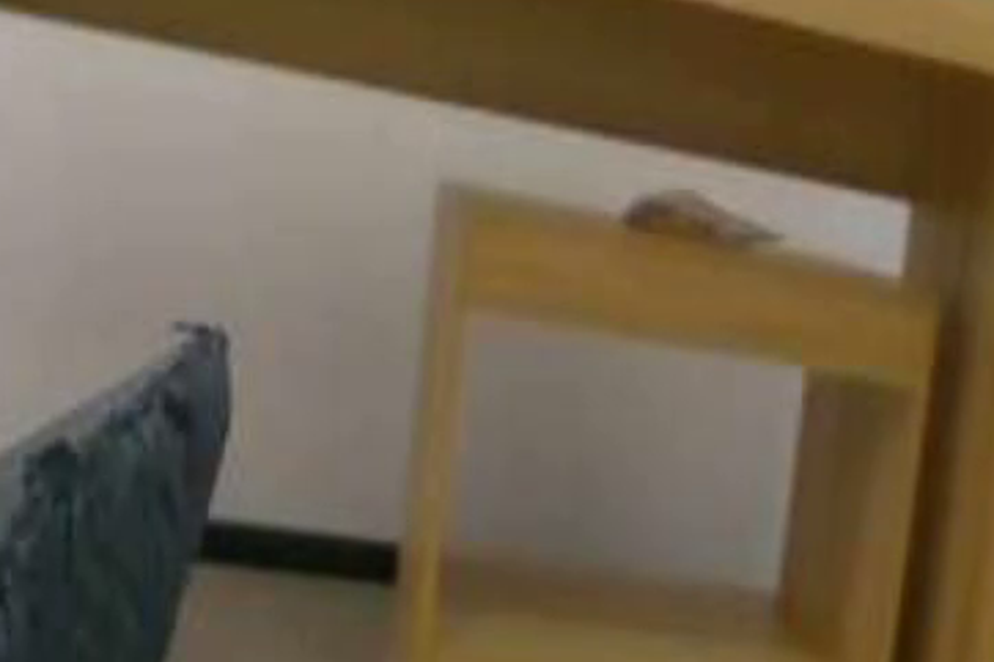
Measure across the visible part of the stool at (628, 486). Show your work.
Actual span: about 59.3 cm
Opposite edges: (416, 463), (910, 518)
Span in the image = sqrt((910 - 416)^2 + (518 - 463)^2) = 497 px
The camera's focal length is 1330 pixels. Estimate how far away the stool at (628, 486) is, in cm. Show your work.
Depth = focal length * actual span / span in the image = 1330 * 59.3 / 497 = 158.7 cm
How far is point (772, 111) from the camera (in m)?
1.729
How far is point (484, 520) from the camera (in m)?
2.007
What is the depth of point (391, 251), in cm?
195.6
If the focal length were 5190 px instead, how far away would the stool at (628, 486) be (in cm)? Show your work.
Depth = focal length * actual span / span in the image = 5190 * 59.3 / 497 = 619.2 cm
